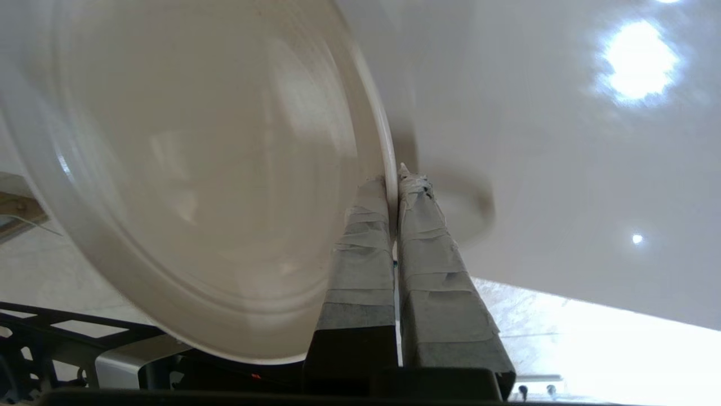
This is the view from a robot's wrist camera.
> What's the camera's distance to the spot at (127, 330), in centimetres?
About 44.1 centimetres.
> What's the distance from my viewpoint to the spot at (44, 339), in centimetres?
About 42.5 centimetres.
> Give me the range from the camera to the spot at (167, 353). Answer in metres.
About 0.409 metres.
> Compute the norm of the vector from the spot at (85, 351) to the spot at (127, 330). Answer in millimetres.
About 44 millimetres.
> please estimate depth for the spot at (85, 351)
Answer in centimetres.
About 41.2 centimetres.
